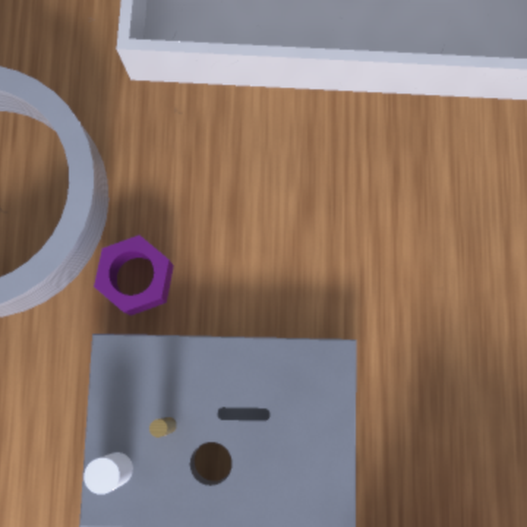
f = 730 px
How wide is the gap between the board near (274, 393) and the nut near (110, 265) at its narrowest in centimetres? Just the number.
0.8

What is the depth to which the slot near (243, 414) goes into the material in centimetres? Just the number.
0.7

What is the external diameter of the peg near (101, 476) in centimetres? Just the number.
1.1

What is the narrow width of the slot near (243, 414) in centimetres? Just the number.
0.5

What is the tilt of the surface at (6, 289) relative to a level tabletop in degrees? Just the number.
0

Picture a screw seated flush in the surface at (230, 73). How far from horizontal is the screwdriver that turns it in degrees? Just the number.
0

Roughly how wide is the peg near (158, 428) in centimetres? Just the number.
0.6

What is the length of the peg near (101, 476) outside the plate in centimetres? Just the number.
2.3

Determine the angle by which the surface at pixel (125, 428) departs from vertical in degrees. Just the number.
90

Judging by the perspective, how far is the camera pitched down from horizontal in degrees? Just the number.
80

